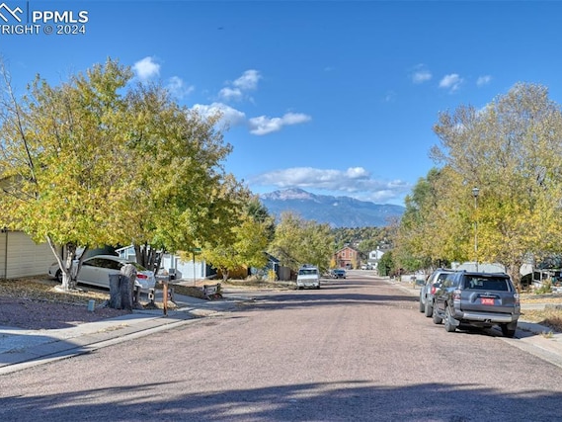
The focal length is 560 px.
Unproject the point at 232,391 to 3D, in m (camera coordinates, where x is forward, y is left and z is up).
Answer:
(7.65, 0.66, -2.46)

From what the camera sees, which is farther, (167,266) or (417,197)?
(417,197)

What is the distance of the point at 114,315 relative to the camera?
17.4 m

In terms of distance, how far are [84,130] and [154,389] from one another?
50.9 ft

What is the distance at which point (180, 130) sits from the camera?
25543 mm

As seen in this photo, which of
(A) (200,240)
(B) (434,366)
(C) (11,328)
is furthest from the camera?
(A) (200,240)

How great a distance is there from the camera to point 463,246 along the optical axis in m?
35.7

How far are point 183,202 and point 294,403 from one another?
18.9 meters

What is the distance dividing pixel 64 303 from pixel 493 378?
45.4 ft

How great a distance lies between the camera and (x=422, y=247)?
4995cm

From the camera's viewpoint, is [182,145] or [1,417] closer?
[1,417]

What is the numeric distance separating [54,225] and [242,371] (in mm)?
11994

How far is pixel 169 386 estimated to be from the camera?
796cm

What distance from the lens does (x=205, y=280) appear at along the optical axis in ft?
161

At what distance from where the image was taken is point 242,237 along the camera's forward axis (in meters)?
42.2

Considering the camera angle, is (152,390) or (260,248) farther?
(260,248)

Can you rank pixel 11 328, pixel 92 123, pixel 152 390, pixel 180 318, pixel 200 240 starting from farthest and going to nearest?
pixel 200 240, pixel 92 123, pixel 180 318, pixel 11 328, pixel 152 390

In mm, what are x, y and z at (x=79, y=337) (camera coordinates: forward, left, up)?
(12886, 4622, -2900)

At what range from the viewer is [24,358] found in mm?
10230

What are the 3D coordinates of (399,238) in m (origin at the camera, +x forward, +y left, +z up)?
(60.82, -12.82, -2.99)

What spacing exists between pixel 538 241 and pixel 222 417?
2780cm

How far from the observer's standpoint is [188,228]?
24.1 m

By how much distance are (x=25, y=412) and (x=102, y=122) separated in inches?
699
